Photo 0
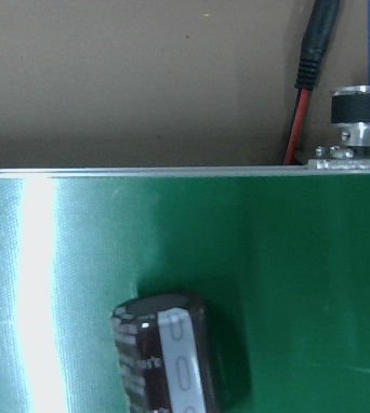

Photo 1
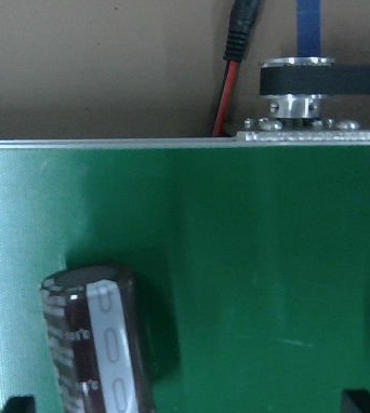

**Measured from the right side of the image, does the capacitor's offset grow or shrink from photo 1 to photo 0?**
shrink

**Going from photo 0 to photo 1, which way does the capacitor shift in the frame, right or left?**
left

